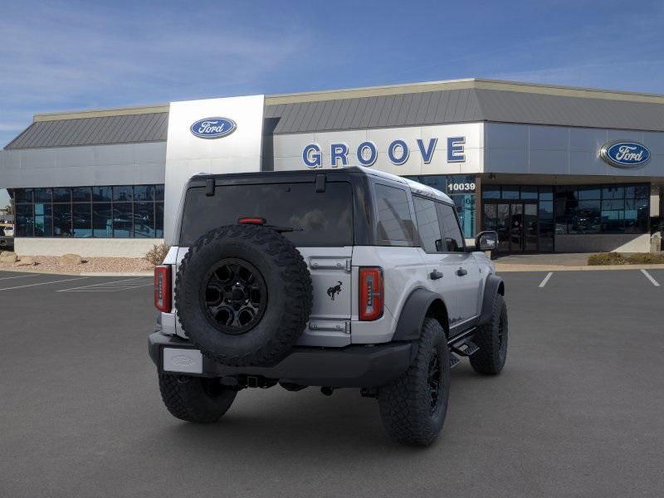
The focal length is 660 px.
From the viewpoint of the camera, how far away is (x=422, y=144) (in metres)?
27.9

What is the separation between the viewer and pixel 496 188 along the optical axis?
33.9 meters

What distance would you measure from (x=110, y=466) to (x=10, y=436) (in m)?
1.19

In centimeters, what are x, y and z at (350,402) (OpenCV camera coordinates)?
(17, 139, 596)

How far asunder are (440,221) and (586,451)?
2421 millimetres

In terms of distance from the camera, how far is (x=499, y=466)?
427 centimetres

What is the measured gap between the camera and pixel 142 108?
112 ft

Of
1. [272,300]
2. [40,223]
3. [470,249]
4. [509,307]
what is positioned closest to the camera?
[272,300]

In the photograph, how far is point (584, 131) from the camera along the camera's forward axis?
28.5m

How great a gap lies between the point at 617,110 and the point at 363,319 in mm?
29618

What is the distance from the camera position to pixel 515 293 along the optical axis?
15656mm

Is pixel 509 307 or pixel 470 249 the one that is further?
pixel 509 307

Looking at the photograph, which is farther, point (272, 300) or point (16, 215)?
point (16, 215)

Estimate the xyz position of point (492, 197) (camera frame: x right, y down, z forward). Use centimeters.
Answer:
(826, -263, 3384)

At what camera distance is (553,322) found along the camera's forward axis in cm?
1083

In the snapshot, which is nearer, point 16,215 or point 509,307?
point 509,307

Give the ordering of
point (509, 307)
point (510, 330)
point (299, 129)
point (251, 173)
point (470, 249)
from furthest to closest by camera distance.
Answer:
point (299, 129) → point (509, 307) → point (510, 330) → point (470, 249) → point (251, 173)

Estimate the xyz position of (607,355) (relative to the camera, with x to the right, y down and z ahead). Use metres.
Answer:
(3.36, 1.30, 8.00)

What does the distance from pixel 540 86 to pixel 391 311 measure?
27.8 m

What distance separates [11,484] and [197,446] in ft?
4.02

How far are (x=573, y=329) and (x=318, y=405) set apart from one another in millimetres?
5709

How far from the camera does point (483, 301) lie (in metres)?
6.78

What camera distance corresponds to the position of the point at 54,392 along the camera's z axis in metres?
6.38
